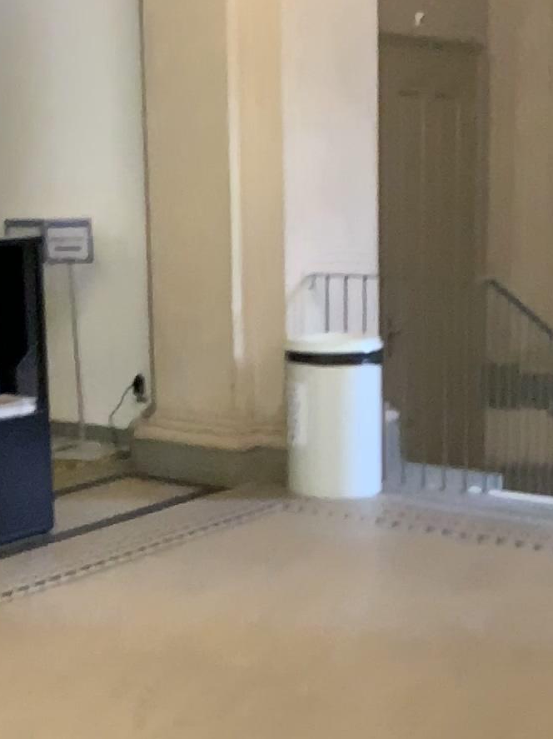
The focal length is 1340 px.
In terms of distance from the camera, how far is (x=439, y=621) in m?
4.40

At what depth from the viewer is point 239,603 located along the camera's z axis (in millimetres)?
4585

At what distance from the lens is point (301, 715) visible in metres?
3.63

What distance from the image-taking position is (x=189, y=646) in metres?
4.17

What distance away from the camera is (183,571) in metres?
4.95
